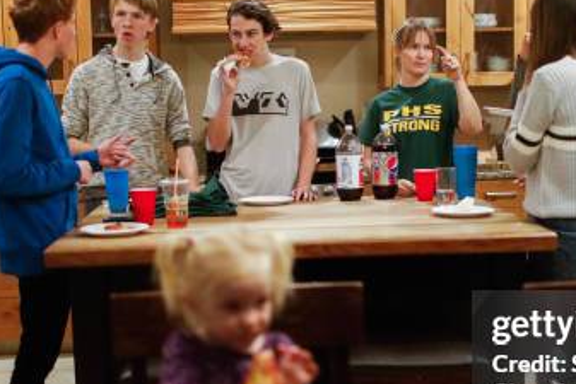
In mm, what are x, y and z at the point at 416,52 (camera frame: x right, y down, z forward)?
(420, -459, 3372)

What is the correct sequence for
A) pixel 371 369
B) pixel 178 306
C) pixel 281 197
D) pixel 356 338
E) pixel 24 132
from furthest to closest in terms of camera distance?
pixel 281 197 > pixel 24 132 > pixel 371 369 > pixel 356 338 > pixel 178 306

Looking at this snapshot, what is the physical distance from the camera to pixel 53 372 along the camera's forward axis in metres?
4.55

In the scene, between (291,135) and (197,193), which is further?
(291,135)

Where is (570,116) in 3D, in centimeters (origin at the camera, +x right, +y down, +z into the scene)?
(71, -19, 257)

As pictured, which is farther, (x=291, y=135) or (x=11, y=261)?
(x=291, y=135)

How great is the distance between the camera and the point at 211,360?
3.87ft

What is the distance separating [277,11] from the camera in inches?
194

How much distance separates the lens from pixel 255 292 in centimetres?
115

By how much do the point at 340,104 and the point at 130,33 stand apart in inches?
83.4

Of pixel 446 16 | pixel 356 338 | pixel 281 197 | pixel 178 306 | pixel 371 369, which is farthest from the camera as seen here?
pixel 446 16

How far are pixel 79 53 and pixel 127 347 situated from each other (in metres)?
3.77

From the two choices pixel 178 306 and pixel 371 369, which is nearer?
pixel 178 306

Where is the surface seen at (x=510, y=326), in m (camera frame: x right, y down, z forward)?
(0.35, 0.21, 1.59)

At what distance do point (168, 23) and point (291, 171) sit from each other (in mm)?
2103

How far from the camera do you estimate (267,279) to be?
3.80 feet

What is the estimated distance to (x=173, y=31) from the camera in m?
5.02

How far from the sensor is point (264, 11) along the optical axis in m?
3.30

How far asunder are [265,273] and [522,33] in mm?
4152

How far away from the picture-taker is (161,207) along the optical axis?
2.80m

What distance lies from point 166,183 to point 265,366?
57.2 inches

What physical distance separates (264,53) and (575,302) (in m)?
2.15

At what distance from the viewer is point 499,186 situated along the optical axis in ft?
15.9
